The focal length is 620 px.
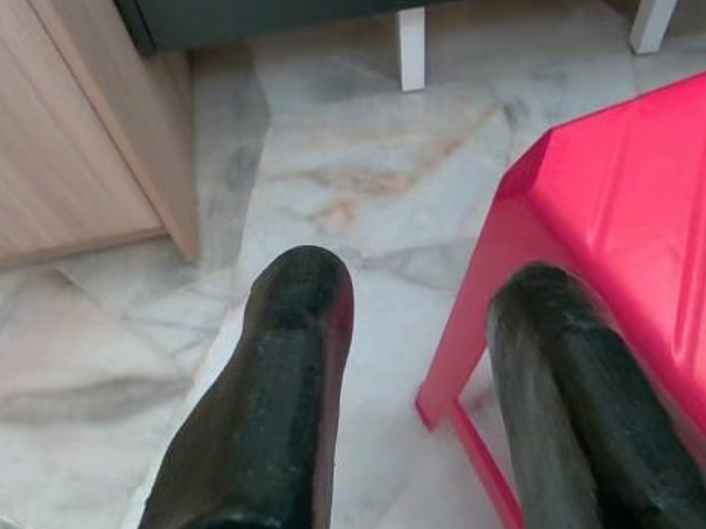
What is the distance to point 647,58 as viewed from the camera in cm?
100.1

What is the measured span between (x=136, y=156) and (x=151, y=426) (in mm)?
317

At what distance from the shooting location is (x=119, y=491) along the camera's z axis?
70.1cm

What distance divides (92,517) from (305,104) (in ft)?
2.193

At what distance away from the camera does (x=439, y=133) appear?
956 mm

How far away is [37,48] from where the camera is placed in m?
0.553

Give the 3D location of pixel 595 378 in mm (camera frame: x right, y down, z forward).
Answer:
(27, 13, 66)

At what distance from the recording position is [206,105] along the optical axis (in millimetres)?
1028

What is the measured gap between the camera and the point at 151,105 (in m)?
0.778

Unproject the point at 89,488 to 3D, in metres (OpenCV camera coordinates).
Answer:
(-0.300, 0.256, 0.706)

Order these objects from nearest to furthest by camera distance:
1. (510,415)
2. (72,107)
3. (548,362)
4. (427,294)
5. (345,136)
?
(548,362) → (510,415) → (72,107) → (427,294) → (345,136)

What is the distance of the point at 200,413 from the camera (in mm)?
70

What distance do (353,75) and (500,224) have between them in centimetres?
74.0

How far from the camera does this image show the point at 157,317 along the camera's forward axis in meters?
0.818

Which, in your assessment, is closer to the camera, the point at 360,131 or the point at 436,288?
the point at 436,288

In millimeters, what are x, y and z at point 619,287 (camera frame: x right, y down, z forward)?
(125, 11, 283)

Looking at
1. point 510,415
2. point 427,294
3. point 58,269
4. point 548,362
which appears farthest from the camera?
point 58,269

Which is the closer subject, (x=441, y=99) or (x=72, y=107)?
(x=72, y=107)

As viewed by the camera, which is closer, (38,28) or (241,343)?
(241,343)

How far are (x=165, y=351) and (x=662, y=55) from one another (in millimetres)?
909

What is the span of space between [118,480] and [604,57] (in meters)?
0.961

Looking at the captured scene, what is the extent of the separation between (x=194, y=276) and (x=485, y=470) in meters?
0.476

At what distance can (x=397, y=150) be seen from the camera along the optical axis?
3.094ft
